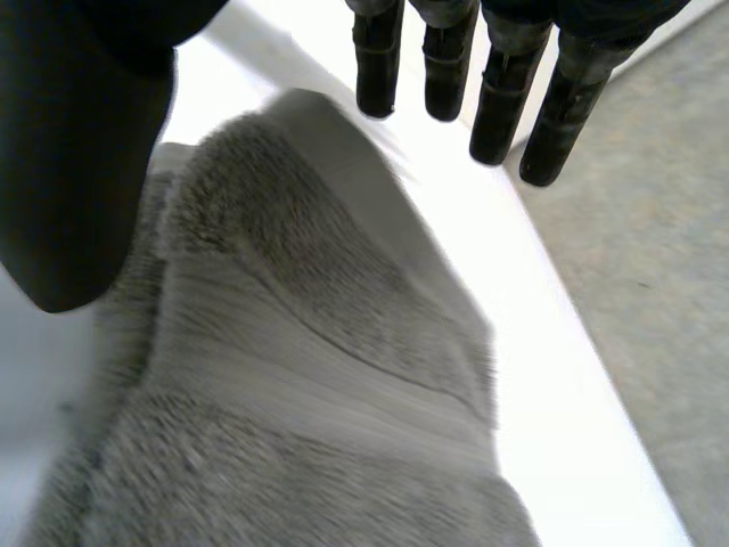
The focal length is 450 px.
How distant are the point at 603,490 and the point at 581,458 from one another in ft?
0.119

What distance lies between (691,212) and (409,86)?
444 mm

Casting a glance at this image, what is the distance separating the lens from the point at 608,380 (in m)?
0.636

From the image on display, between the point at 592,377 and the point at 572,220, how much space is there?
292 millimetres

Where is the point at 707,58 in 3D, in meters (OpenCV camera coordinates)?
(0.541, -0.329, 0.693)

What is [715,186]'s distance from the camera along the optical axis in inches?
24.75

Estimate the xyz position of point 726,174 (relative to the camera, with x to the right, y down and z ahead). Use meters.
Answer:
(0.514, -0.133, 0.625)

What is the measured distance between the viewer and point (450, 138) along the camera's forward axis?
0.656 m

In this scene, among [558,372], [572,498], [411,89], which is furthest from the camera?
[411,89]

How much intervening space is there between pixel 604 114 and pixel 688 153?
0.533 feet

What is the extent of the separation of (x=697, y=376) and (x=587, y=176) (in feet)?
1.176

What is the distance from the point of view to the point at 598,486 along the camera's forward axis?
0.407 meters

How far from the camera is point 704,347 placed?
1.902 ft

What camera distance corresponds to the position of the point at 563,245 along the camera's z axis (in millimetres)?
756

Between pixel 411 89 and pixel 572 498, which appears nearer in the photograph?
pixel 572 498

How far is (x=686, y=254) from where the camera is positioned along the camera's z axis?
627 millimetres

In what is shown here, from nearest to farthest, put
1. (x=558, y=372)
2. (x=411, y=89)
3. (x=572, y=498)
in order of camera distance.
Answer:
(x=572, y=498) → (x=558, y=372) → (x=411, y=89)

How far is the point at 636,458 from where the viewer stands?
0.538 m

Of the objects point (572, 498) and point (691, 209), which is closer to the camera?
point (572, 498)

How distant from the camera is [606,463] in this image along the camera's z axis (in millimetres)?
453

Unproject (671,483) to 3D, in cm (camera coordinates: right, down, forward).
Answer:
(39.0, 26.9, 55.8)

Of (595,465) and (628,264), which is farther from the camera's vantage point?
(628,264)

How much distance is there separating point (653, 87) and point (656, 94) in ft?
0.055
